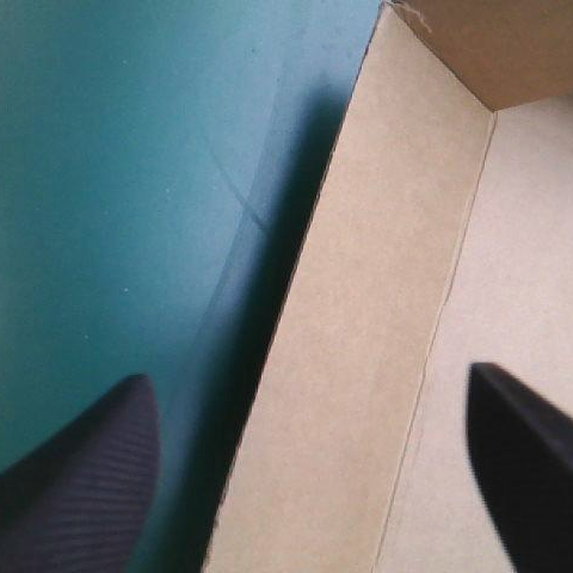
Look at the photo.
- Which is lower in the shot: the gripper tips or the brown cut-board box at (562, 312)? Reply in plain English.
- The gripper tips are lower in the shot.
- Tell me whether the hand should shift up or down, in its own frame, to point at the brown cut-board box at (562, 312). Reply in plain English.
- For pointing at the brown cut-board box at (562, 312), the required vertical shift in gripper coordinates is down.
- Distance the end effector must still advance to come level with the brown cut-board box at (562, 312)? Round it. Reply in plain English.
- The remaining forward travel before the fingers are even with the brown cut-board box at (562, 312) is 0.19 m.
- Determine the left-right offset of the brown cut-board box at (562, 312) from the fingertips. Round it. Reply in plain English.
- The horizontal offset in the image from the tool tip to the brown cut-board box at (562, 312) is 0.14 m to the right.
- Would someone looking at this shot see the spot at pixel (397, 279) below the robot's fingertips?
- No.
